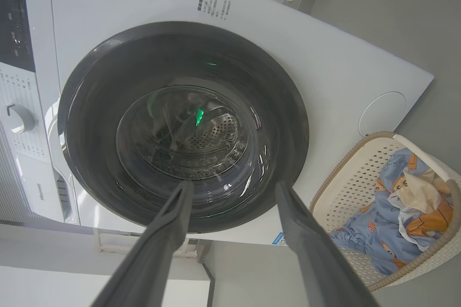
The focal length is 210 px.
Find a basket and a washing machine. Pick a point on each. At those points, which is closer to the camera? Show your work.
Basket: at (343, 195), depth: about 51.7 cm
Washing machine: at (222, 94), depth: about 38.3 cm
Compare the depths: 38.3 < 51.7
Answer: washing machine
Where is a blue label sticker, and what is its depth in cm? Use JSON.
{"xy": [277, 241], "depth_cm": 68.5}
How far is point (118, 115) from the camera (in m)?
0.380
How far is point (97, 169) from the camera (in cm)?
43.3
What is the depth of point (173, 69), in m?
0.333
